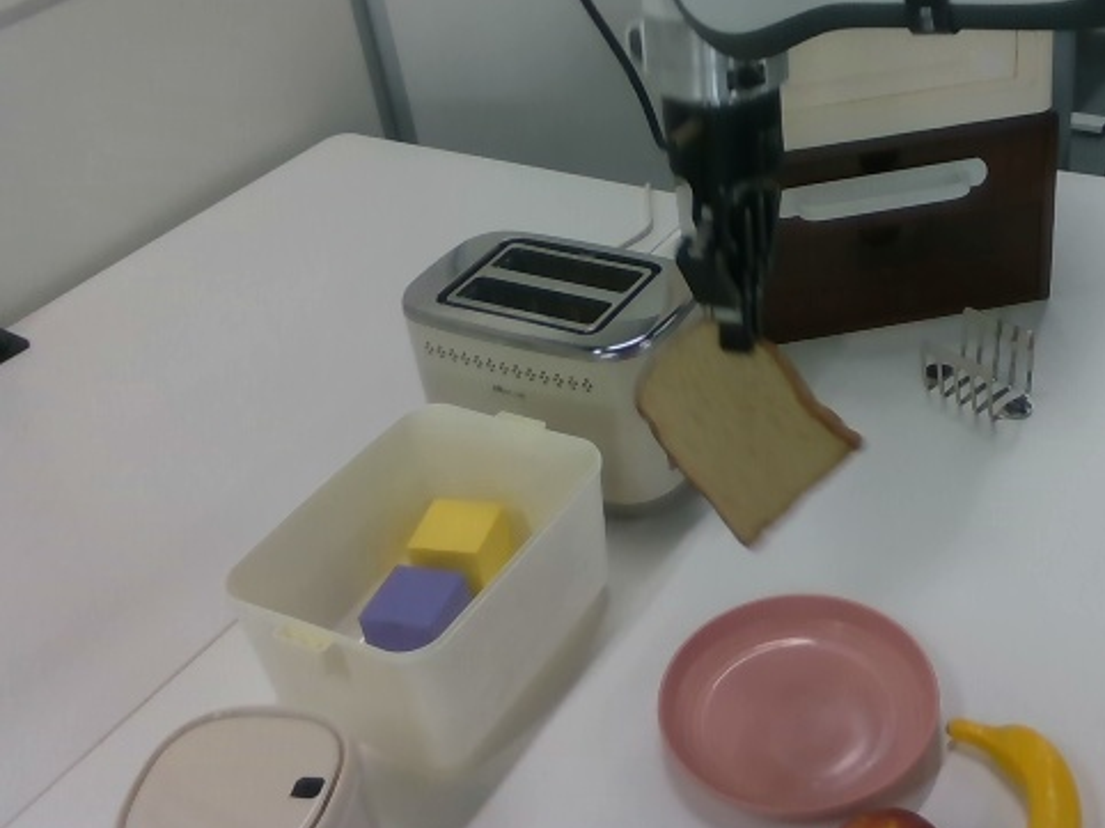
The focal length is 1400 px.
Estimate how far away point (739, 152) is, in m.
0.85
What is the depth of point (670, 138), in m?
0.87
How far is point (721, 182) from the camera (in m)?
0.86
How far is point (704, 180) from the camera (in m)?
0.86
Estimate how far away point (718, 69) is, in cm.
82.0
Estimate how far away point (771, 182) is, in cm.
94.7
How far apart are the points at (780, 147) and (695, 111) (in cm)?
6.2
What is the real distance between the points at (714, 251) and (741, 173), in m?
0.05
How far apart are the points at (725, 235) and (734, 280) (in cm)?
3.7
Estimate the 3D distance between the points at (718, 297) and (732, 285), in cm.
1.1
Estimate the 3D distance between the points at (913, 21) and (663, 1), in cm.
20.3
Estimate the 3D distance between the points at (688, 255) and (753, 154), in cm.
7.3
